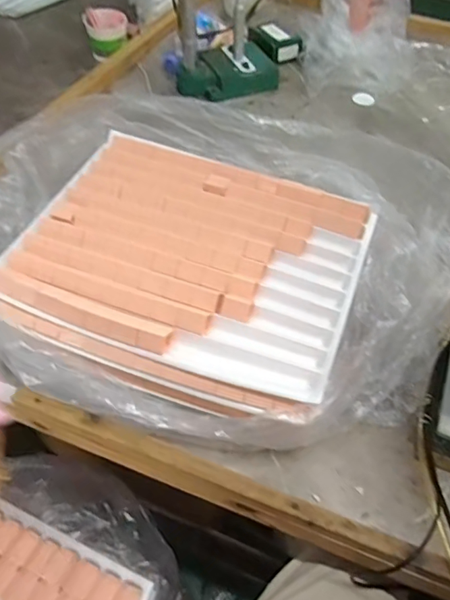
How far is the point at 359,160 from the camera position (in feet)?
2.612

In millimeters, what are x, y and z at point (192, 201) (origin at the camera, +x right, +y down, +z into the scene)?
(-40, -124, 605)

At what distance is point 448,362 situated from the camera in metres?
0.541

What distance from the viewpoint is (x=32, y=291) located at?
516 millimetres

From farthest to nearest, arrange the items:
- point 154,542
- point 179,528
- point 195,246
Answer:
point 179,528 > point 154,542 > point 195,246

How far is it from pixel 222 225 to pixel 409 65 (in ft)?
2.237

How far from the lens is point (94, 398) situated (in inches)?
19.33

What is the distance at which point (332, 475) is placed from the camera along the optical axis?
1.645 feet

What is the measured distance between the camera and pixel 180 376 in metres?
0.485

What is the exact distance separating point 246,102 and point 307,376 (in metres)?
0.672

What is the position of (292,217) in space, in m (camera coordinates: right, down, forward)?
(0.084, -0.102, 0.585)

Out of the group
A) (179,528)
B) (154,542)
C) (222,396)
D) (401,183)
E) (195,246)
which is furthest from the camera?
(179,528)

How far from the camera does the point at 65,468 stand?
70.7 cm

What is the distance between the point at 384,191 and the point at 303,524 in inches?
21.63

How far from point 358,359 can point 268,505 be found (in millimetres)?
173

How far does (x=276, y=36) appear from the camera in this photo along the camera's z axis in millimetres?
1013

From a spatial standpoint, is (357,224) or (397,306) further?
(357,224)

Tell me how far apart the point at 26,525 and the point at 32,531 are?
0.013 meters

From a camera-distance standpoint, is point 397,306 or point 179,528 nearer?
point 397,306

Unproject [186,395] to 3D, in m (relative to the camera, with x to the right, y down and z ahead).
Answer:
(-0.040, 0.101, 0.496)

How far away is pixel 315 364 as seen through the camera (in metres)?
0.479

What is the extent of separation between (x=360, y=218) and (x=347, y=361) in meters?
0.209

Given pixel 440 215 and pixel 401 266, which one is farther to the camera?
pixel 440 215
